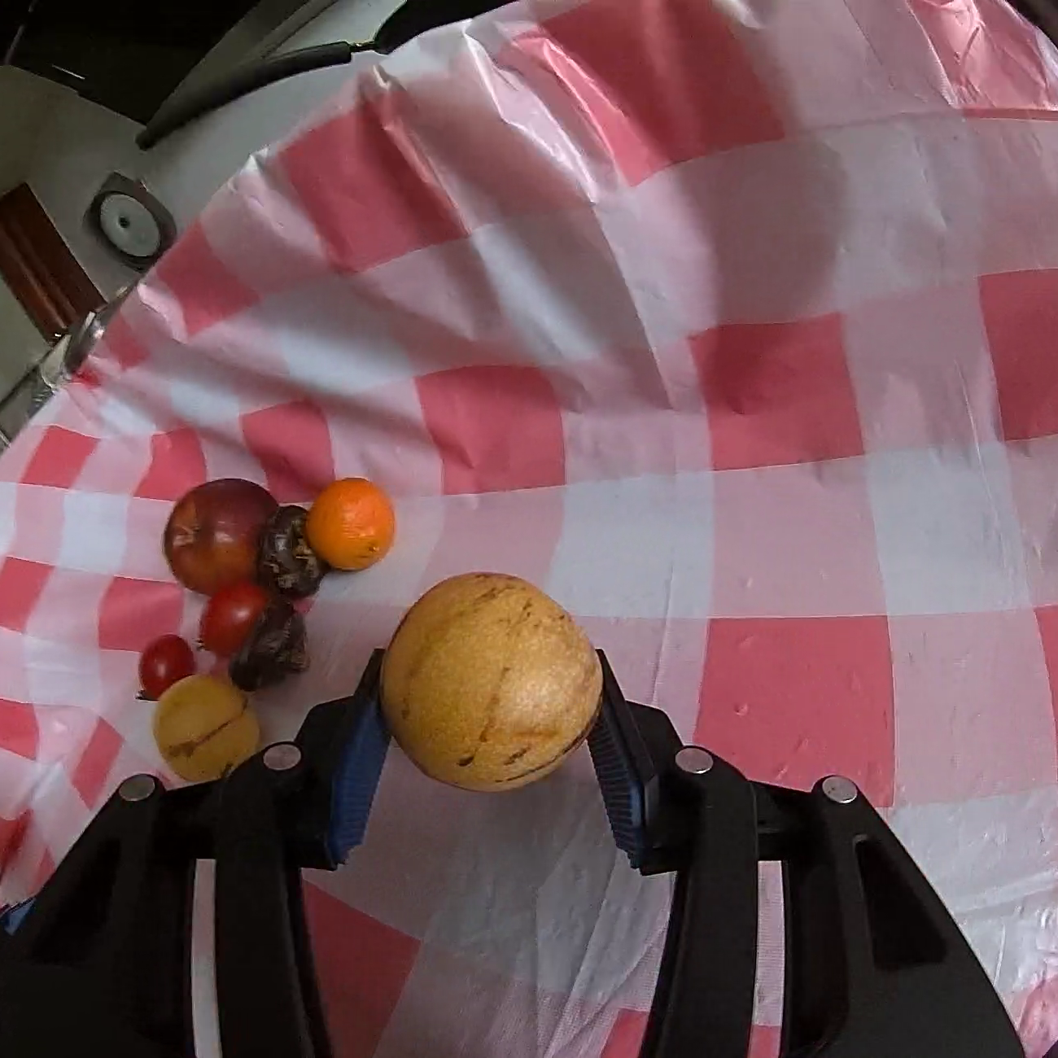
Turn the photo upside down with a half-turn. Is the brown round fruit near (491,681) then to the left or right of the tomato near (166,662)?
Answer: Left.
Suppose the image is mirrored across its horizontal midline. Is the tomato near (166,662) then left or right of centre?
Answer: Left.
